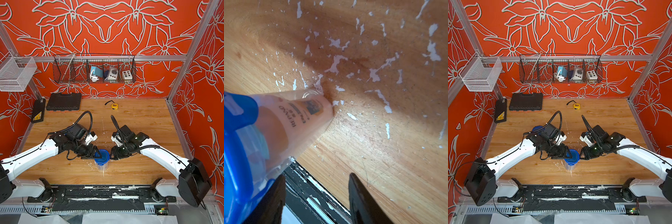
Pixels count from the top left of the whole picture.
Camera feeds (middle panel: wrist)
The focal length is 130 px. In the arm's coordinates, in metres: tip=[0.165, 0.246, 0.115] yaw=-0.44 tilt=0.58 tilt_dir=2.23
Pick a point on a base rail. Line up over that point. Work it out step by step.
Base rail: pixel (316, 185)
Spot straight below the gripper: (353, 133)
Offset right in the image ≈ -0.064 m
Offset up in the image ≈ -0.115 m
Image right, in the arm's axes = (cos(yaw), sin(yaw)) = (cos(-0.44), sin(-0.44)) = (0.905, -0.426)
Image up, in the arm's axes = (-sin(yaw), cos(yaw)) = (0.426, 0.905)
Move = offset right × image right + offset up × image up = -0.064 × (0.905, -0.426) + (-0.115) × (0.426, 0.905) = (-0.107, -0.077) m
Goal = tip + move = (0.165, 0.246) + (-0.107, -0.077) = (0.058, 0.169) m
Length of the move = √((-0.107)² + (-0.077)²) = 0.132 m
Already lined up (within 0.02 m)? 0.132 ≥ 0.02, so no
